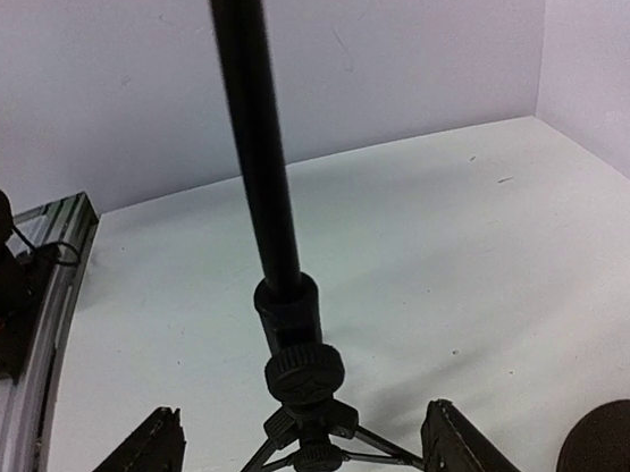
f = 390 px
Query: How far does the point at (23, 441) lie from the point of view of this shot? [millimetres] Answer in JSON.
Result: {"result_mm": 228}
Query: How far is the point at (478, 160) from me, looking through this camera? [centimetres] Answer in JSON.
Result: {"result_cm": 48.5}
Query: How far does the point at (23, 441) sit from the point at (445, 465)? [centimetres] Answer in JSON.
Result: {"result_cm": 33.0}
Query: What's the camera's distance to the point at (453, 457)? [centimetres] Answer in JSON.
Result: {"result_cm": 7.4}
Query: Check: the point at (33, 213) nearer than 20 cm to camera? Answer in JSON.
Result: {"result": false}
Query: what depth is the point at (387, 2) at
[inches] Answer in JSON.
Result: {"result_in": 17.2}
